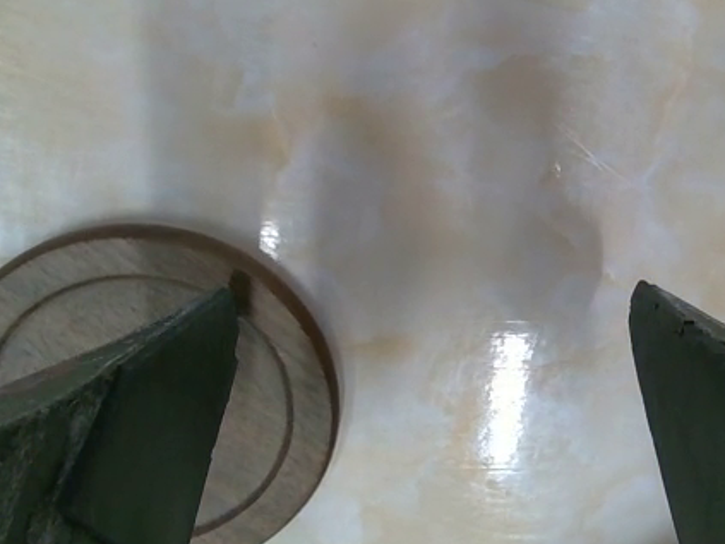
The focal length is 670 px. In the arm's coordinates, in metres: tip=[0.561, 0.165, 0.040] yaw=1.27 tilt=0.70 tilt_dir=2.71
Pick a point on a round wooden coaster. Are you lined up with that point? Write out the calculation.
Round wooden coaster: pixel (88, 287)
Spot straight below the gripper: (429, 281)
Gap right in the picture ≈ -0.076 m
Gap up in the picture ≈ 0.003 m
Picture right, in the arm's axes = (cos(yaw), sin(yaw)) = (cos(1.27), sin(1.27)) = (0.296, 0.955)
Picture up, in the arm's axes = (-sin(yaw), cos(yaw)) = (-0.955, 0.296)
Move = gap right * picture right + gap up * picture up = -0.076 * (0.296, 0.955) + 0.003 * (-0.955, 0.296) = (-0.025, -0.072) m
New position = tip + move = (0.561, 0.165) + (-0.025, -0.072) = (0.536, 0.093) m
Distance to move = sqrt((-0.025)^2 + (-0.072)^2) = 0.076 m
Lined up (within 0.02 m)? 0.076 >= 0.02, so no
